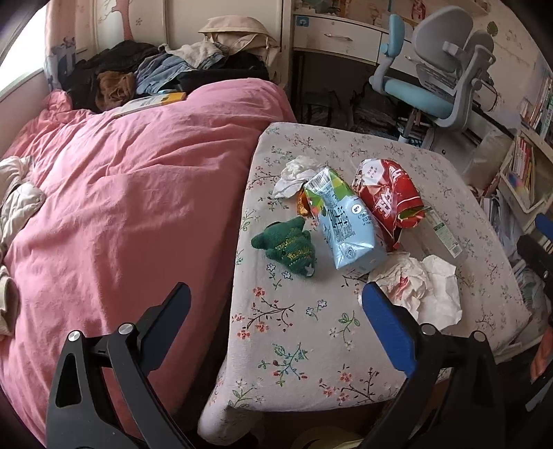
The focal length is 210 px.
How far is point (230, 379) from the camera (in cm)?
14.4
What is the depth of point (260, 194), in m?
0.290
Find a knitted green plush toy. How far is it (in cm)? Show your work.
Pixel: (287, 245)
Edges: (276, 222), (289, 271)
Span in pixels = sqrt((289 - 276)^2 + (271 - 222)^2) = 51 px
Actual span ≈ 5.3 cm
Distance from the camera = focal length * actual span / span in pixels = 210 * 5.3 / 51 = 21.8 cm
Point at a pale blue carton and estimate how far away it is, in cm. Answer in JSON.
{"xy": [346, 228], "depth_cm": 20.1}
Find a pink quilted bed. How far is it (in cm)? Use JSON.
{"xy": [131, 193], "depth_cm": 22.2}
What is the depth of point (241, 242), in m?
0.240
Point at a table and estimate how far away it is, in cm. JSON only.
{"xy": [304, 349], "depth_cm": 16.7}
